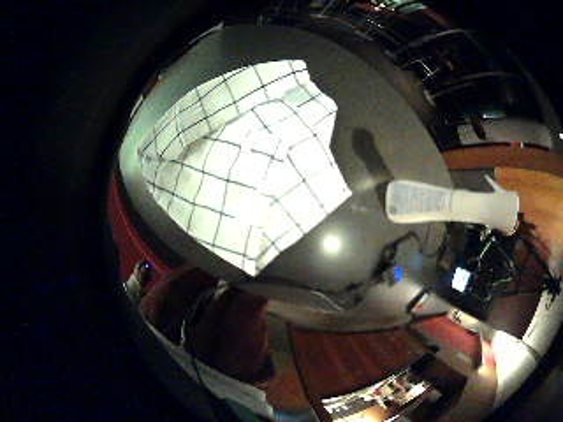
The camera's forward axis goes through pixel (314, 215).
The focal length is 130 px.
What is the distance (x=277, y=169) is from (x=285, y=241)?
0.127 meters

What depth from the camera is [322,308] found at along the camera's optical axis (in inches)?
11.43

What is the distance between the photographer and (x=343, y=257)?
286mm

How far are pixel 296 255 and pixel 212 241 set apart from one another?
0.161 m

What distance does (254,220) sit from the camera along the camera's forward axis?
0.212m

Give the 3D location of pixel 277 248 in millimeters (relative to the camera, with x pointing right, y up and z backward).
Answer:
(-69, -61, -235)

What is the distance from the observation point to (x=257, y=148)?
0.617 ft

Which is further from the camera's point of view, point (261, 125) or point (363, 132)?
point (363, 132)

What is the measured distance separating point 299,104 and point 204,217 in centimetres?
25.9

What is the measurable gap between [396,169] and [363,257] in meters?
0.235

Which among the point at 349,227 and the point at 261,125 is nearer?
the point at 261,125

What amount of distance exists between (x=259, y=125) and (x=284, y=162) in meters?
0.080

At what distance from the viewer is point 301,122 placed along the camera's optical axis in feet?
0.651

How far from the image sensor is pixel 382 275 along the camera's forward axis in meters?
0.306

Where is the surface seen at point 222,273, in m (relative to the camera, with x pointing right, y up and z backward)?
(-0.187, -0.117, -0.220)

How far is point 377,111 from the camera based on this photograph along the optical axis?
0.254m

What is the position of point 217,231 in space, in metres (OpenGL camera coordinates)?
(-0.168, -0.027, -0.196)

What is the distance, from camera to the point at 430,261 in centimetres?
39.0

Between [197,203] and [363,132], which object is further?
[363,132]

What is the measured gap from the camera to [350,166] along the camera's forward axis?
25.7 centimetres

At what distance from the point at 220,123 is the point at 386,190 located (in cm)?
36.6
